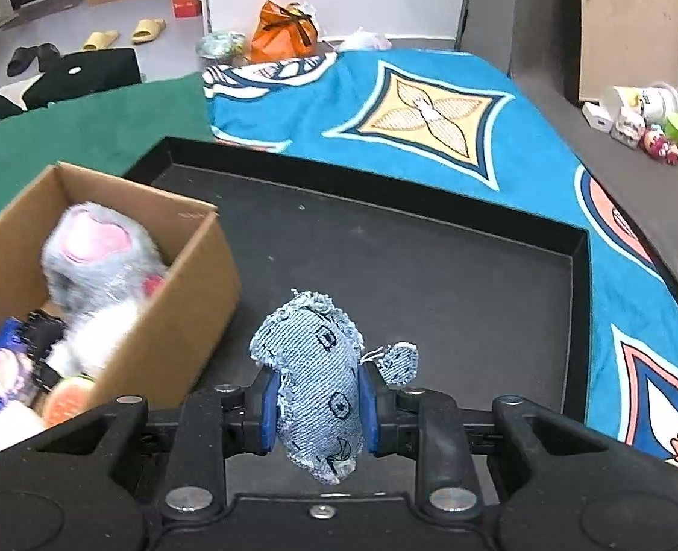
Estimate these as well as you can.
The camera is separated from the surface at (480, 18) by 1340 millimetres.
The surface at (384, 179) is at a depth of 369 millimetres.
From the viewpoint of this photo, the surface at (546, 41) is 583 millimetres away.
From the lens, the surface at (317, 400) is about 130 millimetres away.
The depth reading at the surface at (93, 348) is 228 millimetres.
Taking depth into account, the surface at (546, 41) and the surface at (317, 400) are 692 millimetres apart.
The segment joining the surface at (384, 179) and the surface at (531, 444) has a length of 317 millimetres.
